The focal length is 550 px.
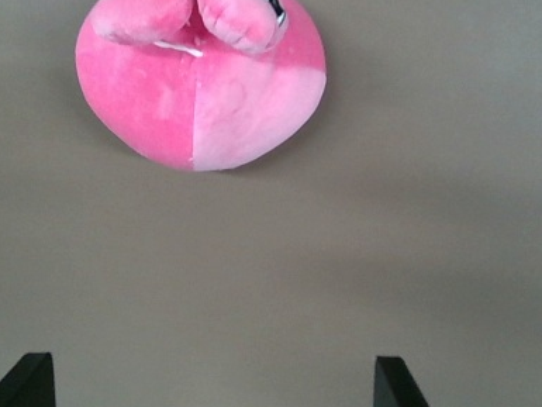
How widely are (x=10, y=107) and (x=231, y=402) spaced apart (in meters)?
0.367

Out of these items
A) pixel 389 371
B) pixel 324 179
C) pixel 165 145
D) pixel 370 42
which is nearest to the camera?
pixel 389 371

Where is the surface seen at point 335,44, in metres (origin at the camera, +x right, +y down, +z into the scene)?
(0.056, -0.139, 0.469)

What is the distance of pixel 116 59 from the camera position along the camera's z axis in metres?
0.360

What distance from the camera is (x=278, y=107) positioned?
0.387 metres

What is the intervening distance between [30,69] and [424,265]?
409 mm

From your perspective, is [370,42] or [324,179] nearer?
[370,42]

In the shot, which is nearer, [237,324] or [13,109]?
[13,109]

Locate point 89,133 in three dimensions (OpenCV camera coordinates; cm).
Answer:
(-16.7, -6.5, 49.4)

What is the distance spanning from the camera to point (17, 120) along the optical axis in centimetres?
49.1

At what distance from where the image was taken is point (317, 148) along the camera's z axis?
19.59 inches

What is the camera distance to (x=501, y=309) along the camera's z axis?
0.544 meters

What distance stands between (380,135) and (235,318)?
0.229m

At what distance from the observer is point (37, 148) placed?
1.638ft

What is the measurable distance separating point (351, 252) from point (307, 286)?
0.054 m

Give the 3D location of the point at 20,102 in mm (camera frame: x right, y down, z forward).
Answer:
(-229, -93, 486)

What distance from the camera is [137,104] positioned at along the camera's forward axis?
14.55 inches

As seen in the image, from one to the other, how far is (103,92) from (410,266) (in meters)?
0.326

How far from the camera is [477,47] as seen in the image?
469 mm

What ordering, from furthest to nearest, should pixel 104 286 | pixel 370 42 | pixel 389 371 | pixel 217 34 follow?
pixel 104 286 → pixel 370 42 → pixel 217 34 → pixel 389 371

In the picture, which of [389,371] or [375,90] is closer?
[389,371]

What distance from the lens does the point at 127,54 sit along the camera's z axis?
0.353m

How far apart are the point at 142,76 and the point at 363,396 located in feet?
1.317
